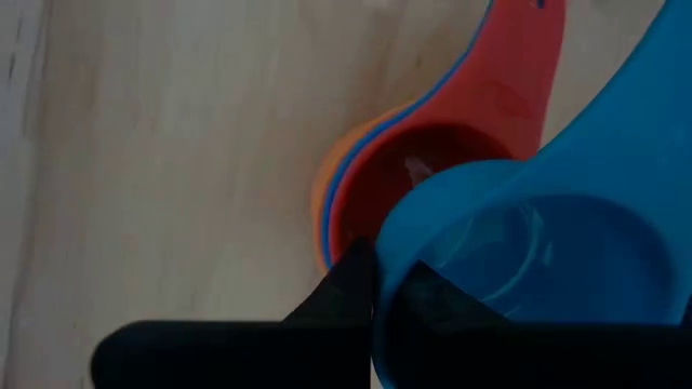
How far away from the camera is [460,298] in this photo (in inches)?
2.72

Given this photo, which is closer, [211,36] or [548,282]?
[548,282]

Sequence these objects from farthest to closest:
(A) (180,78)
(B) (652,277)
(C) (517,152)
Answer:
(A) (180,78)
(C) (517,152)
(B) (652,277)

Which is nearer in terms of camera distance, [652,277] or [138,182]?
[652,277]

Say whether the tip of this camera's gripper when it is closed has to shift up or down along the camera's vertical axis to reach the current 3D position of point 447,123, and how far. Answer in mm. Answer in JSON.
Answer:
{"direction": "up", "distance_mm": 45}

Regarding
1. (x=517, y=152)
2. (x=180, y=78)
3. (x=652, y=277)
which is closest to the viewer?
(x=652, y=277)

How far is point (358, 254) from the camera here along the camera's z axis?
0.302ft

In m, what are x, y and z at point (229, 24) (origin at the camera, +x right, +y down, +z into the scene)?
(-0.050, -0.073, 0.146)

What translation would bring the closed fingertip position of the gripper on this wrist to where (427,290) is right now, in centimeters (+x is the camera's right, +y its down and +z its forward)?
(0.6, 0.0, -3.7)

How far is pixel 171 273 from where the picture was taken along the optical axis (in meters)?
0.16

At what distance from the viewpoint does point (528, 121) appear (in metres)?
0.12

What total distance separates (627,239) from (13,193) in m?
0.22

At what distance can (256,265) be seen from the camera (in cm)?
16.7

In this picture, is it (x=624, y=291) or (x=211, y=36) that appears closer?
(x=624, y=291)

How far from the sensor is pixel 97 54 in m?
0.14

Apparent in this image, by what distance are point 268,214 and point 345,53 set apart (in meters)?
0.08

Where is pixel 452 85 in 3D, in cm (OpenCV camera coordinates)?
(3.5, -3.8, 11.8)

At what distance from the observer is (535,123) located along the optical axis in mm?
126

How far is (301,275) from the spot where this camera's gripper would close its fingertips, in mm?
74

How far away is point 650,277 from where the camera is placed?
0.328ft

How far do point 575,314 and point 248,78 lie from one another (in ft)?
0.50

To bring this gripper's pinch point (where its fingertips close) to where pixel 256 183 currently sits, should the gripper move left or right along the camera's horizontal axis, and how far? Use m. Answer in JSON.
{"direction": "left", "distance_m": 0.052}

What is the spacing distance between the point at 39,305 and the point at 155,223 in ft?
0.20

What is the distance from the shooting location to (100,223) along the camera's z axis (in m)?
0.15

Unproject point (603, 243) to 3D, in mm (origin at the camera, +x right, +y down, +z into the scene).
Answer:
(76, 14, 104)

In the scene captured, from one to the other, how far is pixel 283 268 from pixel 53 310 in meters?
0.10

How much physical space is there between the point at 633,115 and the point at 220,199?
0.15 metres
